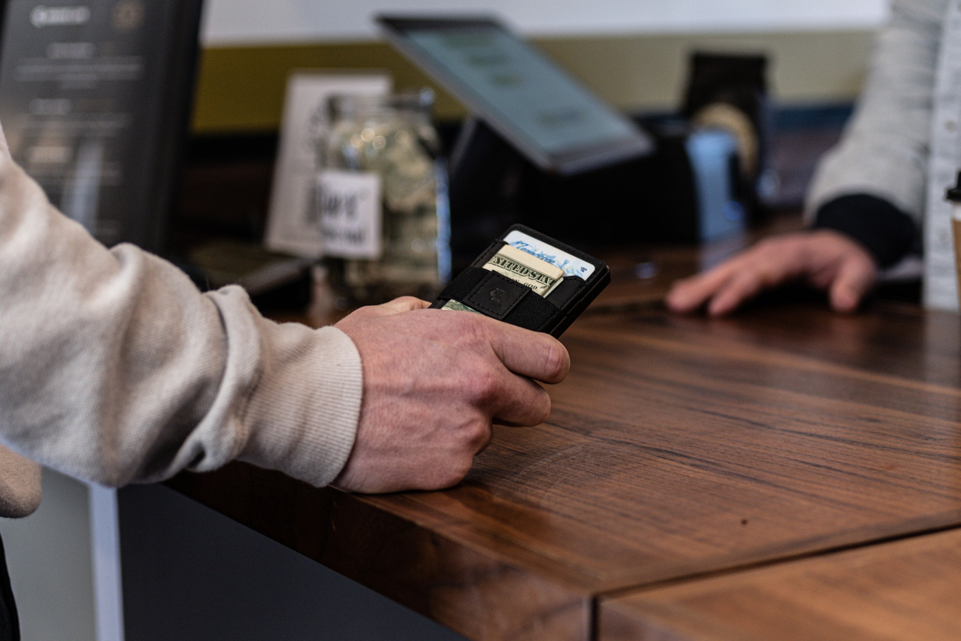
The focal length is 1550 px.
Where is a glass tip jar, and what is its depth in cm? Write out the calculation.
Position in the image: (387, 201)
Endpoints: (380, 95), (387, 299)
Span in pixels = sqrt((387 - 380)^2 + (299 - 95)^2) = 204 px
Real span: about 17.5 cm
Distance from the camera = focal length * real span / span in pixels = 1550 * 17.5 / 204 = 133.0 cm
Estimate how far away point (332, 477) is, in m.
0.840
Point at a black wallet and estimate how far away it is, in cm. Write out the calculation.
Position in the image: (525, 298)
Endpoints: (440, 292), (609, 281)
Span in pixels = sqrt((609 - 440)^2 + (292 - 281)^2) = 169 px
Real span: about 9.9 cm
Distance from the camera = focal length * real span / span in pixels = 1550 * 9.9 / 169 = 90.8 cm
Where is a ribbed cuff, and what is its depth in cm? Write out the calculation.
Position in the image: (304, 404)
Endpoints: (296, 477), (313, 331)
Span in pixels = sqrt((313 - 296)^2 + (477 - 331)^2) = 147 px
Real span: about 7.9 cm
Distance from the camera = focal length * real span / span in pixels = 1550 * 7.9 / 147 = 83.3 cm
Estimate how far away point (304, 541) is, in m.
0.879
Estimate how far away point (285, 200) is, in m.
1.625
